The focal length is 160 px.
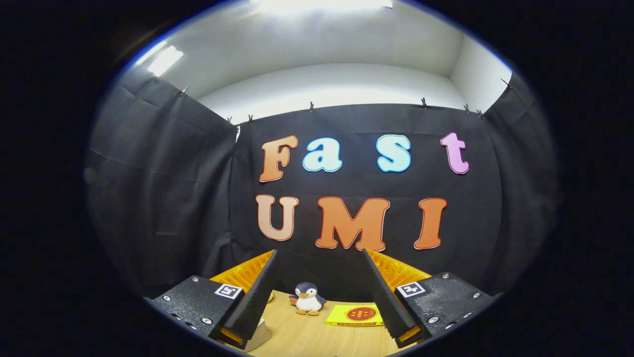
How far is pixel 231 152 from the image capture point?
4.192 feet

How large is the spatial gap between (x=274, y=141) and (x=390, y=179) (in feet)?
2.96

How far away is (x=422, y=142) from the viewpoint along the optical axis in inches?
32.63

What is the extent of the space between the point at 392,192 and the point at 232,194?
1.14m

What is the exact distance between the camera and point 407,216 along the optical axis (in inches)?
29.36

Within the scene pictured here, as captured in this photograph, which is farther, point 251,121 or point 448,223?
point 251,121

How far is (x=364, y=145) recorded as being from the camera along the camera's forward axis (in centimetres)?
93.4

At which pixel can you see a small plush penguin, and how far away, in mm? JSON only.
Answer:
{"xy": [308, 299], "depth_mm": 550}

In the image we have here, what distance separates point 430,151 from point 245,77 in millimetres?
2671

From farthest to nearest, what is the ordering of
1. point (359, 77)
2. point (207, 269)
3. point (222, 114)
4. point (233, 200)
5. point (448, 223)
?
1. point (222, 114)
2. point (359, 77)
3. point (233, 200)
4. point (207, 269)
5. point (448, 223)

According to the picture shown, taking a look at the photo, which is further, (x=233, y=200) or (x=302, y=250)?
(x=233, y=200)

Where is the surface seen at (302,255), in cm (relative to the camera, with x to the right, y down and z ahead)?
(-11.5, 46.7, 86.2)

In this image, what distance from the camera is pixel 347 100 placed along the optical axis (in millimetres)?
1237

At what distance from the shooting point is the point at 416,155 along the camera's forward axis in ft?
2.68

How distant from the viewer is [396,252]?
70.8 centimetres

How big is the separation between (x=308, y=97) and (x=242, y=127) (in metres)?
0.73

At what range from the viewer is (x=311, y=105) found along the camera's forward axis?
1.19m

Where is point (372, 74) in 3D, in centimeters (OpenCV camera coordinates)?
(55.7, -139.4, 132.6)
